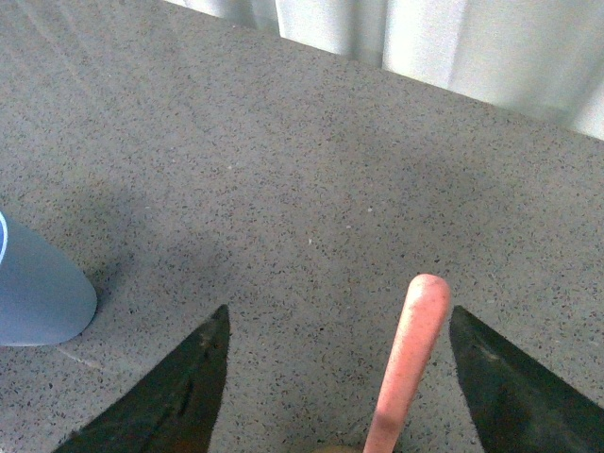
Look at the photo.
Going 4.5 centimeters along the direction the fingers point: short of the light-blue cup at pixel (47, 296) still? Yes.
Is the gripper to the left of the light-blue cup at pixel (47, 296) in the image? No.
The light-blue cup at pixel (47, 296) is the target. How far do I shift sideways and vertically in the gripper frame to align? 17.1 centimeters left, 8.6 centimeters down.
